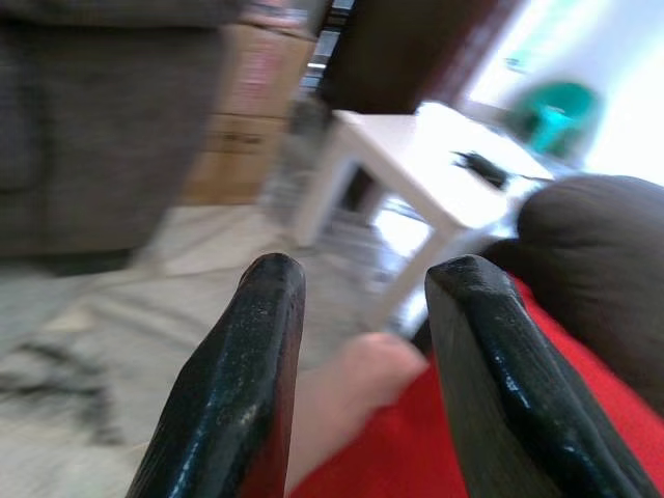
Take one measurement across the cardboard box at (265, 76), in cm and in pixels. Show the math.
Real span ≈ 16.3 cm
Edge pixels: (261, 115), (270, 29)
Apparent span = √((270 - 261)² + (115 - 29)²) = 86 px
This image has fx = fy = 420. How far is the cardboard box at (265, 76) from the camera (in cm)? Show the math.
Depth = focal length · real span / apparent span = 420 · 16.3 / 86 = 79.6 cm
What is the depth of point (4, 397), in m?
0.55
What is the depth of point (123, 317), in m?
0.71
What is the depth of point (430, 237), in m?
0.74
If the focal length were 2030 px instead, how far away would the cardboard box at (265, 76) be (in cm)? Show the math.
Depth = focal length · real span / apparent span = 2030 · 16.3 / 86 = 384.8 cm
